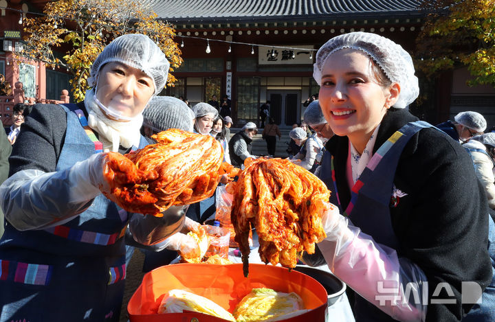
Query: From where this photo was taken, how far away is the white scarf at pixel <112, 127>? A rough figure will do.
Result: 111 centimetres
